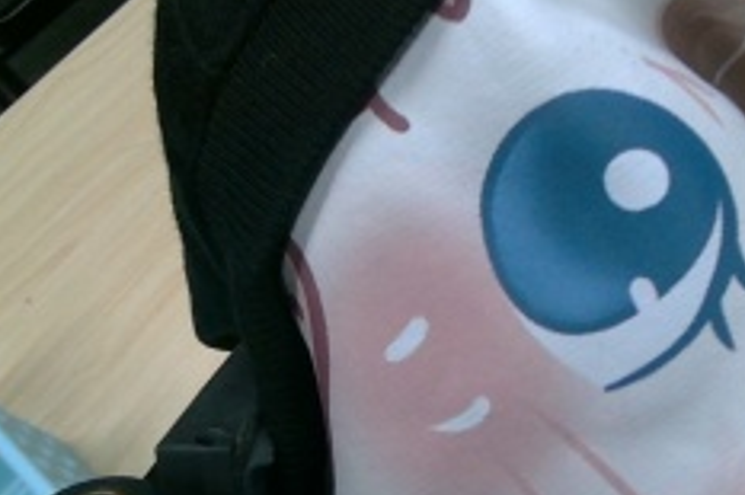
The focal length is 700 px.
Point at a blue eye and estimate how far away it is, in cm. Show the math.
Position in the image: (605, 190)
Opposite edges: (564, 98), (661, 365)
Span in pixels = √((661 - 564)² + (365 - 98)²) = 284 px
True span ≈ 2.3 cm
Depth = focal length · true span / span in pixels = 700 · 2.3 / 284 = 5.7 cm
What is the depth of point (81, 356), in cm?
33.3
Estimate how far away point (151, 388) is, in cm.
32.0
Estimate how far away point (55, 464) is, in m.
0.256
